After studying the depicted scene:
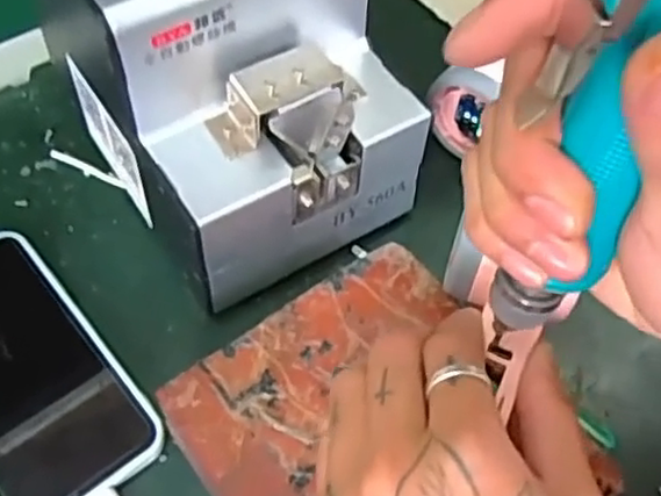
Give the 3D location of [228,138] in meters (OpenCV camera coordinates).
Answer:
(-0.044, -0.048, 0.349)

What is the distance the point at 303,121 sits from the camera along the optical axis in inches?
13.54

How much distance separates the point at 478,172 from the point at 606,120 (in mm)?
44

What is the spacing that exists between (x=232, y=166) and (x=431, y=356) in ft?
0.423

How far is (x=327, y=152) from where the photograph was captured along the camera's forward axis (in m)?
0.356

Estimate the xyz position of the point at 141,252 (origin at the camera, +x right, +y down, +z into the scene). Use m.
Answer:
(-0.095, 0.002, 0.405)

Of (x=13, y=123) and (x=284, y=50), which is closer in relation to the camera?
(x=284, y=50)

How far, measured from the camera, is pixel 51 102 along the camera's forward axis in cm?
46.2

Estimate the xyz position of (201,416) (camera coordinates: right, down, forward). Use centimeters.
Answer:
(-5.1, 6.7, 32.4)

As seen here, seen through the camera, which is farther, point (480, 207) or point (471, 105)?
point (471, 105)

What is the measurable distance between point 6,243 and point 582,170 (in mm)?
299

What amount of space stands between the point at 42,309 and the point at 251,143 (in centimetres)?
13.3

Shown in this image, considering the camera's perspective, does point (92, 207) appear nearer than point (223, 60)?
No

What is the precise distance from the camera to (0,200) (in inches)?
16.81

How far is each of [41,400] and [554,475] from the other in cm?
22.4

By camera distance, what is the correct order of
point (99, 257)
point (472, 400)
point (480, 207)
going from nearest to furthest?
1. point (480, 207)
2. point (472, 400)
3. point (99, 257)

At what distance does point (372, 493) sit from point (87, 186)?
10.34 inches

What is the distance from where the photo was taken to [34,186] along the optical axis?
0.433 m

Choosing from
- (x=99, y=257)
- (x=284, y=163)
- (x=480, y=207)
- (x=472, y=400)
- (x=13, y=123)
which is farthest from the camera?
(x=13, y=123)

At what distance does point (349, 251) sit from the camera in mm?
411

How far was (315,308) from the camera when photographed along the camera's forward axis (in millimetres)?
354

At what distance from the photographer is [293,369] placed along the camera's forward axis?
1.107ft

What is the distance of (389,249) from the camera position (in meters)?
0.369
